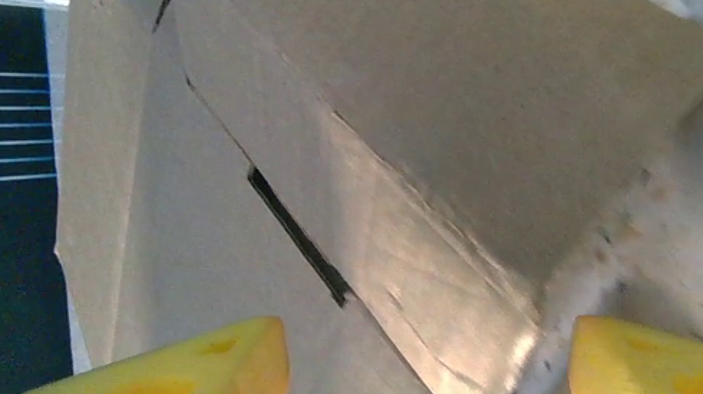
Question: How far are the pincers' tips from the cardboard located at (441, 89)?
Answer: 5 cm.

